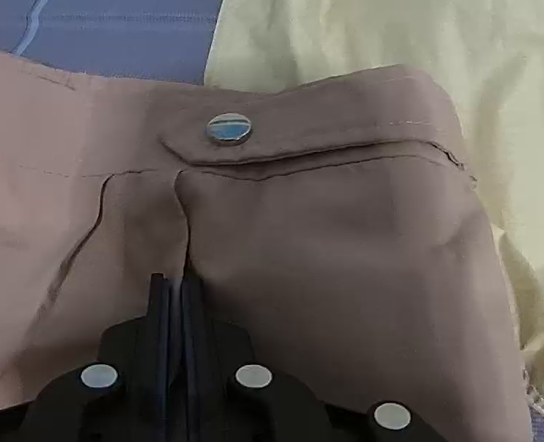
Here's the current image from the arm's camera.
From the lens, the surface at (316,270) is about 0.116 m away.
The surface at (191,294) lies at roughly 0.108 m from the camera.
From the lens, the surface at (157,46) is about 0.309 m away.
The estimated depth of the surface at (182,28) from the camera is 0.323 m.
